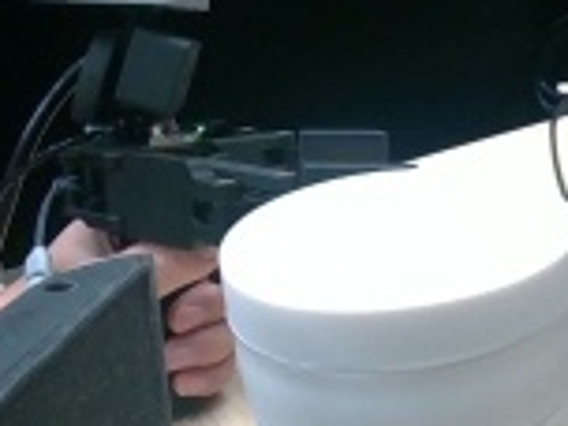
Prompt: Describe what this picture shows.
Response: A smooth white rounded container fills the right foreground, while a hand holds a black device with cables behind a dark grey angular piece on the left, against a dark background.

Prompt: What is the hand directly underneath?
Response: A black device

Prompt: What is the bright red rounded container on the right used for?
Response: The rounded container on the right is white, not red, and its use isn't clear from the photo.

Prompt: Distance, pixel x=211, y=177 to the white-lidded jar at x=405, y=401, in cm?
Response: 18.2

